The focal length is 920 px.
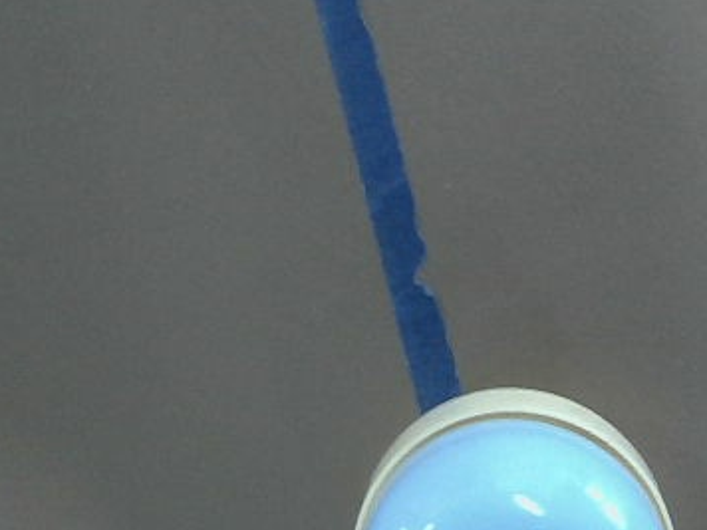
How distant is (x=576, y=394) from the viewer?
0.233 metres

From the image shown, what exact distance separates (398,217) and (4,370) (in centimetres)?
11.1

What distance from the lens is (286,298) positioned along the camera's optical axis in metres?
0.241

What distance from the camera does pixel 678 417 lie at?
23.1 cm

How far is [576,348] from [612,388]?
0.045 feet

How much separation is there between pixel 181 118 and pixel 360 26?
0.168ft

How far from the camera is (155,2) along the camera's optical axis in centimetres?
23.3

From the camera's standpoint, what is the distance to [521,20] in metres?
0.221

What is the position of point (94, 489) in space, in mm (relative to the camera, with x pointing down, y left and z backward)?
(58, 67, -256)

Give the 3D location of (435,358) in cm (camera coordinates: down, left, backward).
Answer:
(2.4, -2.1, -23.7)

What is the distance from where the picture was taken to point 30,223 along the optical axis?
248 mm

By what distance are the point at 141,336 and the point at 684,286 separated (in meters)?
0.140

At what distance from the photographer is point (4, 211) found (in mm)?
248

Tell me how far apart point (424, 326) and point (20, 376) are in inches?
4.20

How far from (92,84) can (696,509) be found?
189 millimetres

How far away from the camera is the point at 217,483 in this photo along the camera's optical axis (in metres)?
0.251

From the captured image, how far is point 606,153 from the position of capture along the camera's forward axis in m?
0.223

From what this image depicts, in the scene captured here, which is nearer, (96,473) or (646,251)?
(646,251)

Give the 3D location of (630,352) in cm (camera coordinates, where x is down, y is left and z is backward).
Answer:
(2.2, -7.0, -23.0)

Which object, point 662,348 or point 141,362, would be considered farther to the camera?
point 141,362
